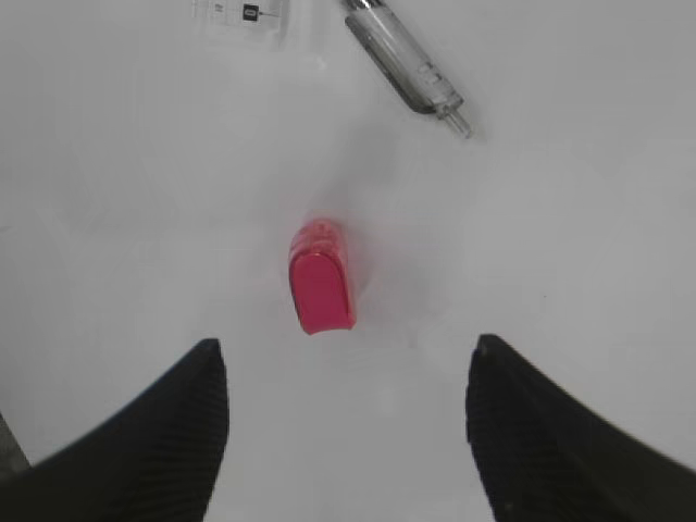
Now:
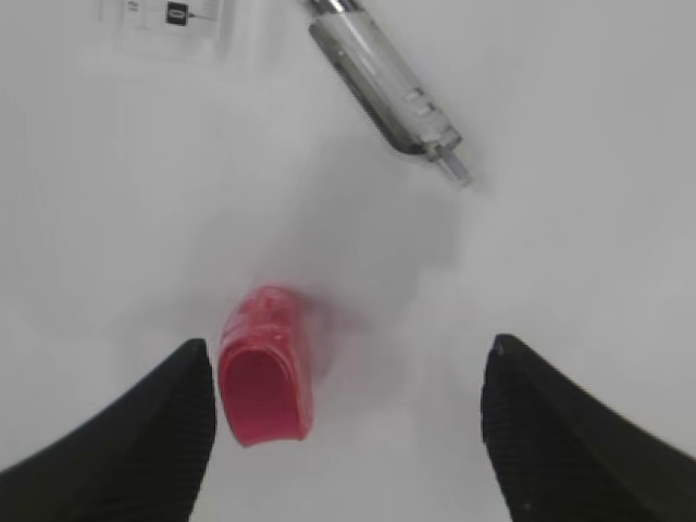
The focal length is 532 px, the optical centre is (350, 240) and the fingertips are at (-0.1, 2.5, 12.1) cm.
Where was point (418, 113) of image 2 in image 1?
[429, 82]
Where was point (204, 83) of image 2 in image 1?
[269, 64]
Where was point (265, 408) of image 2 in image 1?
[324, 302]
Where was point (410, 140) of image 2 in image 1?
[424, 103]
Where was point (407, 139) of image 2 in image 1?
[421, 102]
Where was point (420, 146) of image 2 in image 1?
[431, 107]
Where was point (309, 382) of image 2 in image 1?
[353, 292]
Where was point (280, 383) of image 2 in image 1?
[334, 285]
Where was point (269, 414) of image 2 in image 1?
[326, 308]
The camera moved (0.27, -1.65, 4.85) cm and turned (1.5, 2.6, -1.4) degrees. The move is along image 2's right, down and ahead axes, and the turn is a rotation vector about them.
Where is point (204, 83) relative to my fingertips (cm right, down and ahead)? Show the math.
In image 1: (269, 64)
Lens distortion: small
With the camera's turn undone = (269, 64) rotated by (-1.5, -2.6, 1.4) degrees = (249, 76)
Parallax in x = 249 - 204 = 45 px
Pixels from centre = 249 - 350 = -101 px
Depth = (focal length · move right - pixels from centre · move ahead) / parallax = (532 · 0.27 - (-101) · 4.85) / 45 = (143.64 - (-489.85)) / 45 = 633.49 / 45 = 14.1 cm
Right of the camera = (x - centre x) · depth / focal length = (204 - 350) · 14.1 / 532 = -3.9 cm
Down from the camera = (y - centre y) · depth / focal length = (83 - 240) · 14.1 / 532 = -4.2 cm
From the fingertips = (right, down, depth) - fingertips = (-3.9, -4.2, 14.1) - (-0.1, 2.5, 12.1) = (-3.8, -6.7, 2.0) cm
Would the fingertips close on that exact spot? no
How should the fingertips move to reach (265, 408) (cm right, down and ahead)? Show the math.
In image 1: (324, 302)
Lens distortion: small
With the camera's turn undone = (324, 302) rotated by (-1.5, -2.6, 1.4) degrees = (298, 315)
Parallax in y = 315 - 408 = -93 px
Pixels from centre = 315 - 240 = 75 px
Depth = (focal length · move down - pixels from centre · move ahead) / parallax = (532 · (-1.65) - 75 · 4.85) / (-93) = (-877.8 - 363.75) / (-93) = -1241.55 / (-93) = 13.3 cm
Right of the camera = (x - centre x) · depth / focal length = (265 - 350) · 13.3 / 532 = -2.1 cm
Down from the camera = (y - centre y) · depth / focal length = (408 - 240) · 13.3 / 532 = 4.2 cm
From the fingertips = (right, down, depth) - fingertips = (-2.1, 4.2, 13.3) - (-0.1, 2.5, 12.1) = (-2.0, 1.7, 1.2) cm
Would the fingertips close on that exact spot? no
